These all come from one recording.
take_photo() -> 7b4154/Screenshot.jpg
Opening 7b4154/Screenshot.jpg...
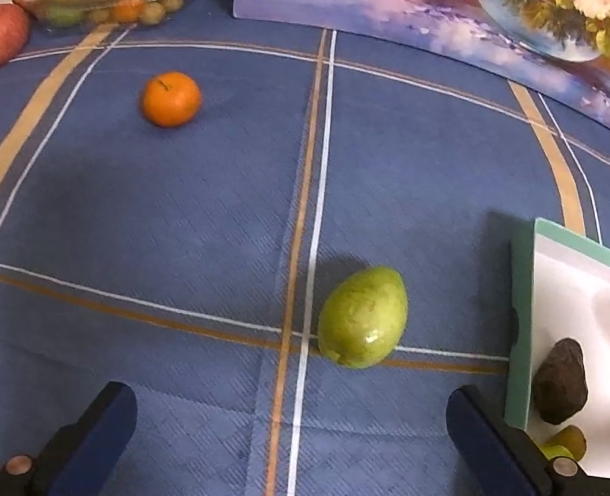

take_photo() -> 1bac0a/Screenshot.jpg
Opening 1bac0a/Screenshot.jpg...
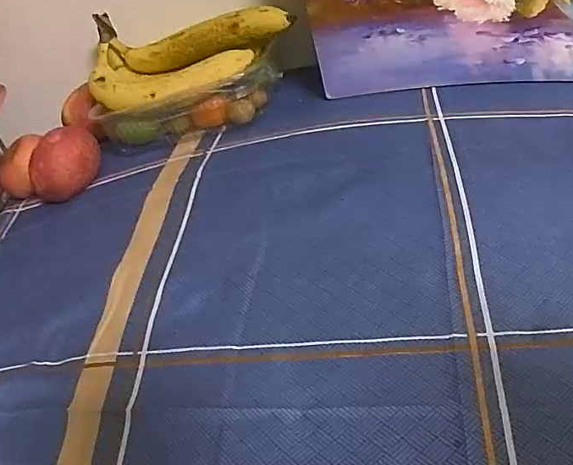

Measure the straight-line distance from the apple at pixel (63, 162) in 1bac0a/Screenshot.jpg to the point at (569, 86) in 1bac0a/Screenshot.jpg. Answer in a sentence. Taking depth into account, the apple at pixel (63, 162) in 1bac0a/Screenshot.jpg and the point at (569, 86) in 1bac0a/Screenshot.jpg are 48 cm apart.
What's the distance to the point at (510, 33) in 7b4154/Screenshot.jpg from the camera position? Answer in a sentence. Seen from the camera, the point at (510, 33) in 7b4154/Screenshot.jpg lies at a depth of 29 cm.
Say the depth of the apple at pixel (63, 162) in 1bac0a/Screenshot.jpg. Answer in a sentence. The distance between the lens and the apple at pixel (63, 162) in 1bac0a/Screenshot.jpg is 47 cm.
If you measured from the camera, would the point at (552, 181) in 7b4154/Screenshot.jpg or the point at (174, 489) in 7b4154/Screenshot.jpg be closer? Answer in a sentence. Between the point at (552, 181) in 7b4154/Screenshot.jpg and the point at (174, 489) in 7b4154/Screenshot.jpg, the lens is nearest to the point at (174, 489) in 7b4154/Screenshot.jpg.
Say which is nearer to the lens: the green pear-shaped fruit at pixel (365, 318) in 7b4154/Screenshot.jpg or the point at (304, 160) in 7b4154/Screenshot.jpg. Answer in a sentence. In the depth comparison of the green pear-shaped fruit at pixel (365, 318) in 7b4154/Screenshot.jpg and the point at (304, 160) in 7b4154/Screenshot.jpg, the closer one is the green pear-shaped fruit at pixel (365, 318) in 7b4154/Screenshot.jpg.
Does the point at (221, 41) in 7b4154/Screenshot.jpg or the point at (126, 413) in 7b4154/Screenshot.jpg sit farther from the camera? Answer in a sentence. Seen from the camera, of the point at (221, 41) in 7b4154/Screenshot.jpg and the point at (126, 413) in 7b4154/Screenshot.jpg the further one is the point at (221, 41) in 7b4154/Screenshot.jpg.
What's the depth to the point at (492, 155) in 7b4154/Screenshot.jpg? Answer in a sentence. The camera is separated from the point at (492, 155) in 7b4154/Screenshot.jpg by 26 cm.
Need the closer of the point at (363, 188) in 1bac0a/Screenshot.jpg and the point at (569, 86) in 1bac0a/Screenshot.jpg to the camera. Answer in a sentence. Of the point at (363, 188) in 1bac0a/Screenshot.jpg and the point at (569, 86) in 1bac0a/Screenshot.jpg, the shallower in depth is the point at (363, 188) in 1bac0a/Screenshot.jpg.
